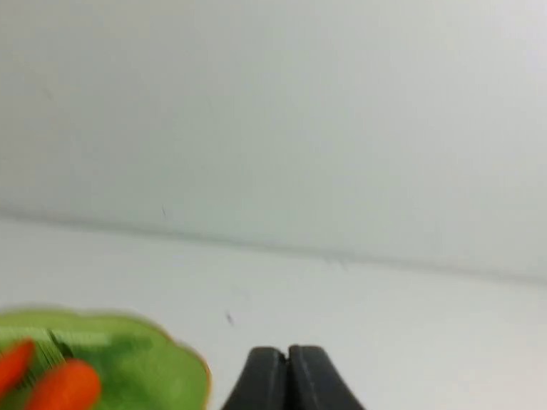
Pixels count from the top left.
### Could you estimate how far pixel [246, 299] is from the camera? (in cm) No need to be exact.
approximately 51 centimeters

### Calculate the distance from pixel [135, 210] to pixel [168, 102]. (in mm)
approximately 111 millimeters

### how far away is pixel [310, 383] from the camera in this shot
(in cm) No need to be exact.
approximately 10 centimeters

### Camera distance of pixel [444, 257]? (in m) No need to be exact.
approximately 0.61 meters

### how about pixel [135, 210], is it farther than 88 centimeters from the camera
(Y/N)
N

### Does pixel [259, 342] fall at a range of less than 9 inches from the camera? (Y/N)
N

